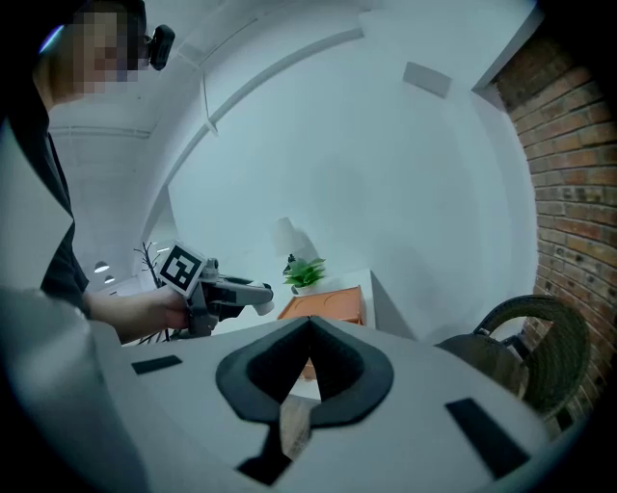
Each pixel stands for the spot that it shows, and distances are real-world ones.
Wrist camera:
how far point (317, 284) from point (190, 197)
55.3 in.
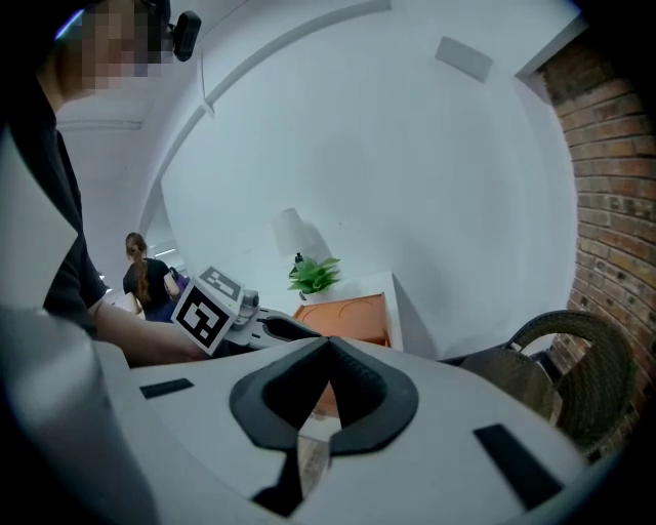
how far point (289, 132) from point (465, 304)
45.4 in.
